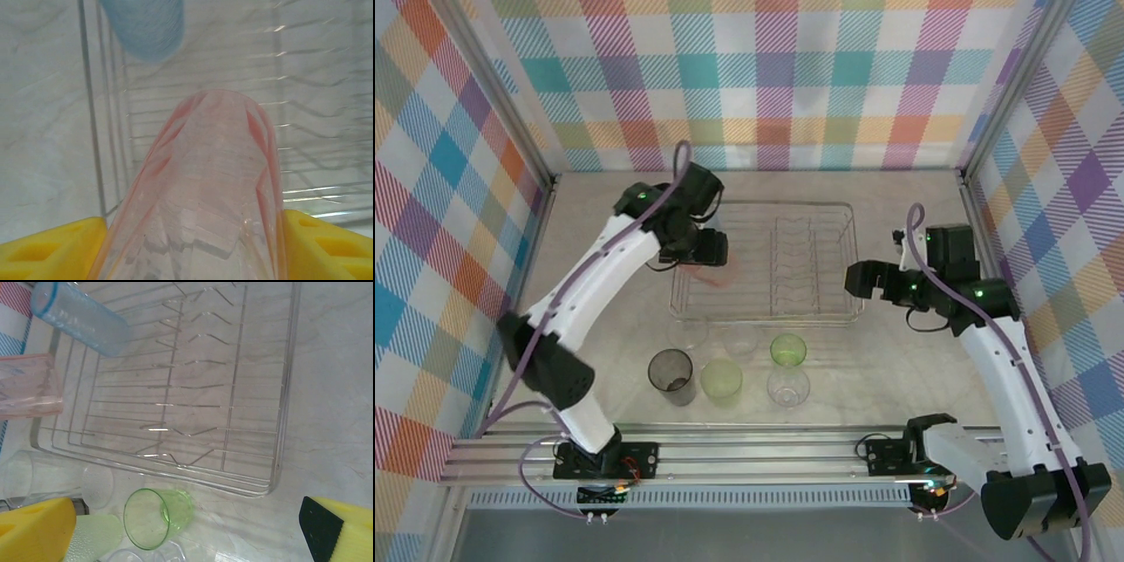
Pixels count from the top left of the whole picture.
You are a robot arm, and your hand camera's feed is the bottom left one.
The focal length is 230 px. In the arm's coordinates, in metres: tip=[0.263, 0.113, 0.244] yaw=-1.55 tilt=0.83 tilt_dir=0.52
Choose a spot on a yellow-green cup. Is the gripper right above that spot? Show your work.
Yellow-green cup: at (96, 535)
Spot straight below the gripper: (271, 489)
Error right in the picture ~ -0.254 m
Error up in the picture ~ -0.070 m
Picture right, in the arm's axes = (cos(yaw), sin(yaw)) = (cos(-1.55), sin(-1.55)) = (0.021, -1.000)
Picture up, in the arm's axes = (-sin(yaw), cos(yaw)) = (1.000, 0.021)
Move = error right * picture right + error up * picture up = -0.254 * (0.021, -1.000) + (-0.070) * (1.000, 0.021) = (-0.075, 0.253) m
Goal = tip + move = (0.263, 0.113) + (-0.075, 0.253) = (0.188, 0.366) m
Length of the move = sqrt((-0.075)**2 + 0.253**2) = 0.264 m
Lined up (within 0.02 m)? 0.264 >= 0.02, so no
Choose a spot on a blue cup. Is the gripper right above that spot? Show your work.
Blue cup: at (78, 312)
Spot straight below the gripper: (271, 489)
Error right in the picture ~ -0.248 m
Error up in the picture ~ 0.275 m
Picture right, in the arm's axes = (cos(yaw), sin(yaw)) = (cos(-1.55), sin(-1.55)) = (0.021, -1.000)
Picture up, in the arm's axes = (-sin(yaw), cos(yaw)) = (1.000, 0.021)
Move = error right * picture right + error up * picture up = -0.248 * (0.021, -1.000) + 0.275 * (1.000, 0.021) = (0.270, 0.254) m
Goal = tip + move = (0.263, 0.113) + (0.270, 0.254) = (0.533, 0.367) m
Length of the move = sqrt(0.270**2 + 0.254**2) = 0.371 m
Lined up (within 0.02 m)? 0.371 >= 0.02, so no
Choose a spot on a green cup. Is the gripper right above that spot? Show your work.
Green cup: at (157, 515)
Spot straight below the gripper: (271, 489)
Error right in the picture ~ -0.174 m
Error up in the picture ~ -0.041 m
Picture right, in the arm's axes = (cos(yaw), sin(yaw)) = (cos(-1.55), sin(-1.55)) = (0.021, -1.000)
Picture up, in the arm's axes = (-sin(yaw), cos(yaw)) = (1.000, 0.021)
Move = error right * picture right + error up * picture up = -0.174 * (0.021, -1.000) + (-0.041) * (1.000, 0.021) = (-0.045, 0.173) m
Goal = tip + move = (0.263, 0.113) + (-0.045, 0.173) = (0.218, 0.286) m
Length of the move = sqrt((-0.045)**2 + 0.173**2) = 0.179 m
Lined up (within 0.02 m)? 0.179 >= 0.02, so no
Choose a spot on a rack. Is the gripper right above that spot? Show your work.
Rack: at (285, 398)
Spot straight below the gripper: (271, 489)
Error right in the picture ~ 0.030 m
Error up in the picture ~ 0.115 m
Picture right, in the arm's axes = (cos(yaw), sin(yaw)) = (cos(-1.55), sin(-1.55)) = (0.021, -1.000)
Picture up, in the arm's axes = (-sin(yaw), cos(yaw)) = (1.000, 0.021)
Move = error right * picture right + error up * picture up = 0.030 * (0.021, -1.000) + 0.115 * (1.000, 0.021) = (0.116, -0.028) m
Goal = tip + move = (0.263, 0.113) + (0.116, -0.028) = (0.379, 0.085) m
Length of the move = sqrt(0.116**2 + (-0.028)**2) = 0.119 m
Lined up (within 0.02 m)? 0.119 >= 0.02, so no
